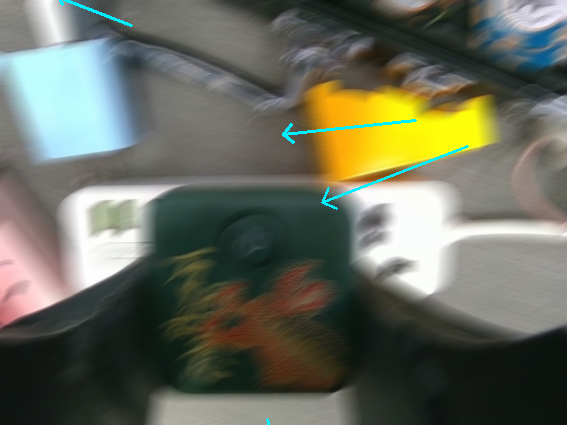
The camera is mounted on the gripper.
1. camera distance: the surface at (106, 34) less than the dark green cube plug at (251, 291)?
nope
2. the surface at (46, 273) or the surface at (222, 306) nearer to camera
the surface at (222, 306)
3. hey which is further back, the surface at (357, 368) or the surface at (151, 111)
the surface at (151, 111)
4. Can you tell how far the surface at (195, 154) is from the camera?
17.2cm
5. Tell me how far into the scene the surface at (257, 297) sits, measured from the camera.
9.8cm
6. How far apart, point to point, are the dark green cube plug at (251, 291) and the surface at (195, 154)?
9.3cm
